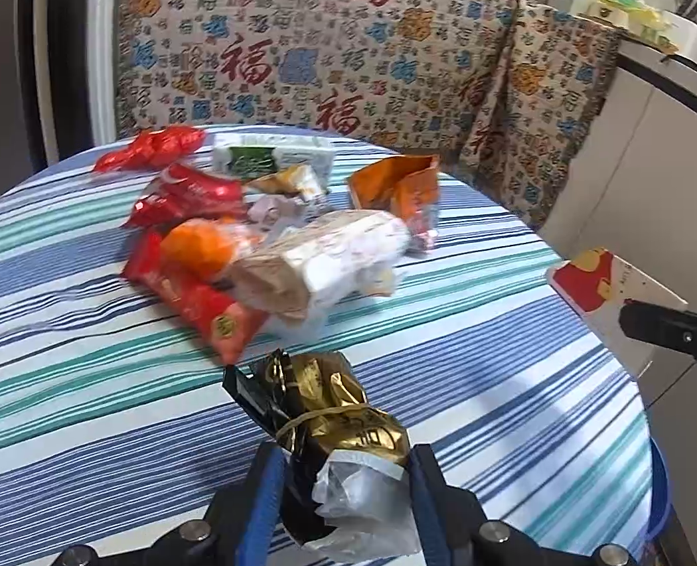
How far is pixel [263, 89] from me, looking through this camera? 88 centimetres.
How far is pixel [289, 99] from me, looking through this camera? 91 centimetres.
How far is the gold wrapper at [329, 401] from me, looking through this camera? 13 centimetres.
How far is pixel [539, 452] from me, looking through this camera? 22 centimetres.
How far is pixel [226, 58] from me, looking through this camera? 79 centimetres.
